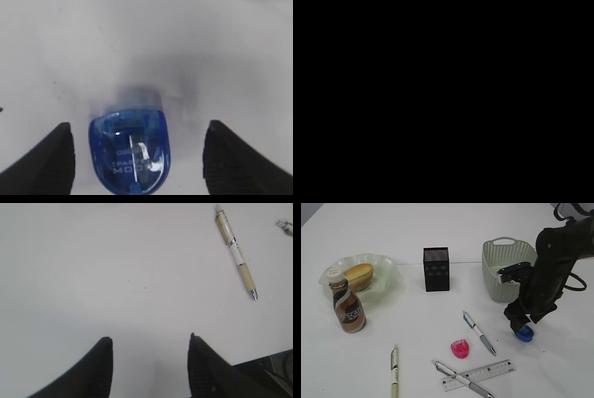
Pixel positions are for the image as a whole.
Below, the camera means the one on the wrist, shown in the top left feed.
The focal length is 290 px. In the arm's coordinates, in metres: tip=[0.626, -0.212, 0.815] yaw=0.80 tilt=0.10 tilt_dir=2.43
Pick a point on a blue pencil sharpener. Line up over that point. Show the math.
Blue pencil sharpener: pixel (130, 149)
Where the gripper would land: (137, 119)
Gap right in the picture ~ -0.003 m
Gap up in the picture ~ -0.011 m
Picture right, in the arm's axes = (cos(yaw), sin(yaw)) = (cos(0.80), sin(0.80)) = (0.697, 0.717)
Picture up, in the arm's axes = (-sin(yaw), cos(yaw)) = (-0.717, 0.697)
Move = gap right * picture right + gap up * picture up = -0.003 * (0.697, 0.717) + (-0.011) * (-0.717, 0.697) = (0.006, -0.010) m
New position = tip + move = (0.626, -0.212) + (0.006, -0.010) = (0.632, -0.222) m
Length of the move = sqrt(0.006**2 + (-0.010)**2) = 0.012 m
Lined up before moving (within 0.02 m)? 0.012 < 0.02, so yes
